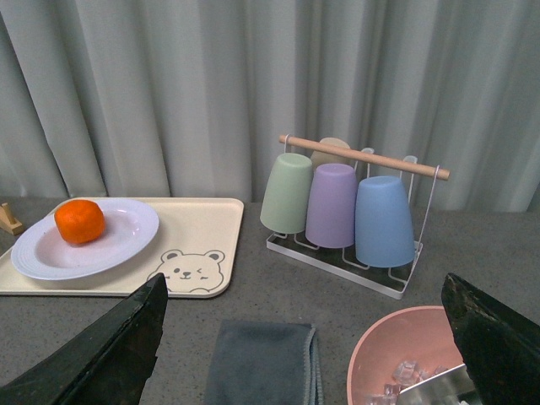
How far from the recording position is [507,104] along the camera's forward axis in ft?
2.004

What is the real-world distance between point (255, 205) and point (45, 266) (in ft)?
1.247

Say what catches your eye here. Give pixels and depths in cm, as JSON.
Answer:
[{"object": "grey cloth", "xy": [263, 364], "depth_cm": 37.6}, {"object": "purple cup", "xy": [331, 205], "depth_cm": 45.8}]

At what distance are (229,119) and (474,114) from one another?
17.73 inches

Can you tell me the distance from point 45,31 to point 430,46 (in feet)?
2.101

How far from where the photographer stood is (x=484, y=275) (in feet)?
1.689

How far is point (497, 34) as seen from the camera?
0.539 m

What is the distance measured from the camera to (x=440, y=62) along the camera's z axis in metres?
0.594

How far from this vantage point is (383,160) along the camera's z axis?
0.473 m

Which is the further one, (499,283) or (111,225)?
(111,225)

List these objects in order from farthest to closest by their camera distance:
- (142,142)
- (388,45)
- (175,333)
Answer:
(142,142) → (388,45) → (175,333)

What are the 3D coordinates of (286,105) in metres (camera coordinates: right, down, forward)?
(0.030, -0.186, 0.621)

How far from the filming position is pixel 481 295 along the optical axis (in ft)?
0.284

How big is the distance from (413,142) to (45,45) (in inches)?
26.47

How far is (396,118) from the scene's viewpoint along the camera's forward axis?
633 mm

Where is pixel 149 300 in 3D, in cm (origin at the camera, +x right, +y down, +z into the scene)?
(-3.1, 2.4, 8.6)

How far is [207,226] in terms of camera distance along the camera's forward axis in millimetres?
632
